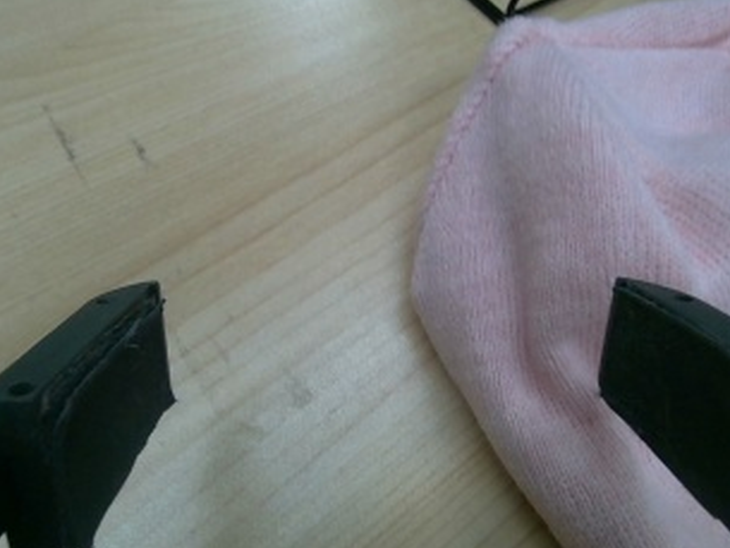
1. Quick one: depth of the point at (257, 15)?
Roughly 20.9 centimeters.
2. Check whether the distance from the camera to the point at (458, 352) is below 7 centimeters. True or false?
False
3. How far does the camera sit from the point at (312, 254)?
Somewhere near 16.3 centimeters.
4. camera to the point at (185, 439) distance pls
That's 13.6 centimeters.
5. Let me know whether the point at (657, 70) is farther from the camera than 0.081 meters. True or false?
True
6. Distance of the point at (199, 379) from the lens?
About 14.3 centimeters.
